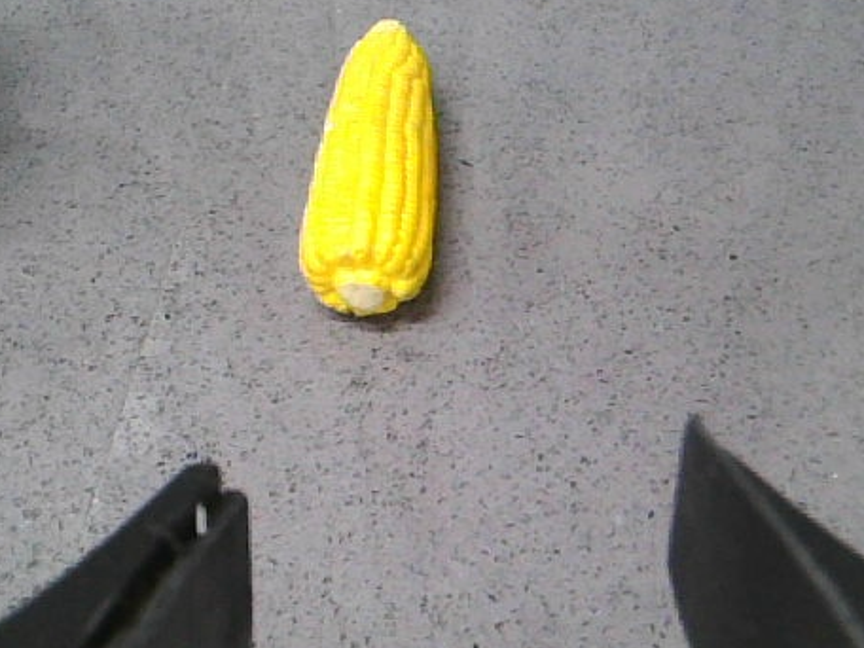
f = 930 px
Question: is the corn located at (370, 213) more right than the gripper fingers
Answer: No.

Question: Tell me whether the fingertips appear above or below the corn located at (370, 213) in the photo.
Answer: Below.

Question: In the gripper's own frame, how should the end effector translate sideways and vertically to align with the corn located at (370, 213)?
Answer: Left: 0.030 m; down: 0.032 m.

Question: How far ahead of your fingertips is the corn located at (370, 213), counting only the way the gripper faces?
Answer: 0.236 m.

